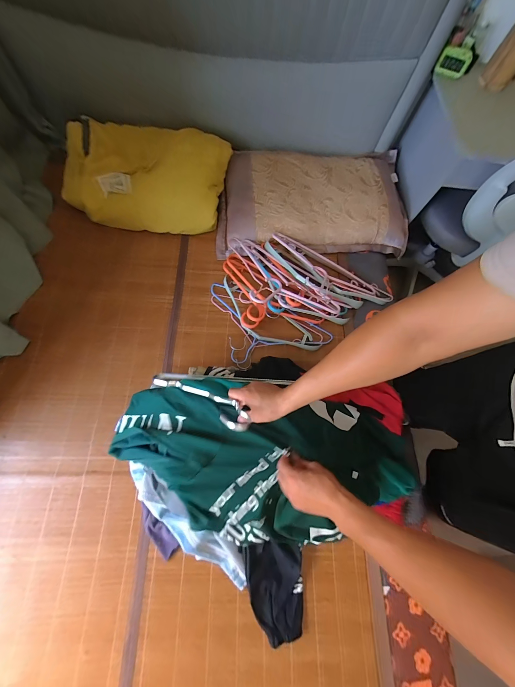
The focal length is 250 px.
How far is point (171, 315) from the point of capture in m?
0.816

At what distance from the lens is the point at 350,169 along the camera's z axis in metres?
0.951

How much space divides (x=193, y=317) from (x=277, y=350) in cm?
29.5

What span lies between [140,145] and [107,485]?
102.8 cm

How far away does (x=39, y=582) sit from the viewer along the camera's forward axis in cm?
58.4

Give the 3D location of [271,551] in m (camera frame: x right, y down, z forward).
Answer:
(0.033, 0.500, 0.601)

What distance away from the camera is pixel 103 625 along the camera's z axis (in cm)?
56.7

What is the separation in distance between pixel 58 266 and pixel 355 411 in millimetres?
998

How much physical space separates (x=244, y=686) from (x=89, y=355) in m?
0.882

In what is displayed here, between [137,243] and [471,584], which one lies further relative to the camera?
[137,243]

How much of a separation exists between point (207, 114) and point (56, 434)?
1.341 metres

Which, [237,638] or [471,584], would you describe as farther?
[237,638]

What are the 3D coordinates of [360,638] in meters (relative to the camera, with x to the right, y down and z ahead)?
(0.245, 0.701, 0.595)

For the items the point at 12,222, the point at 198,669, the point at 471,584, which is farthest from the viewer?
the point at 12,222

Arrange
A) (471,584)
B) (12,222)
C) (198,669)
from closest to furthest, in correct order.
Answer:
(471,584) < (198,669) < (12,222)

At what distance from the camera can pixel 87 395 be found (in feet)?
2.364

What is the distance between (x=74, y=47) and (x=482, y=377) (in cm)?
145.3

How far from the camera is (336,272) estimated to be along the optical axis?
2.902 ft

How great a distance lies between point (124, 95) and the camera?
0.954m

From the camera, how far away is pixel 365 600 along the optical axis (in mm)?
620

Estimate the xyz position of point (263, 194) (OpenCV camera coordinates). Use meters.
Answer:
(0.020, -0.518, 0.870)

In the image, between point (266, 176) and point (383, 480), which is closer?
point (383, 480)

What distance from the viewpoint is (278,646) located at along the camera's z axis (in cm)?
56.4
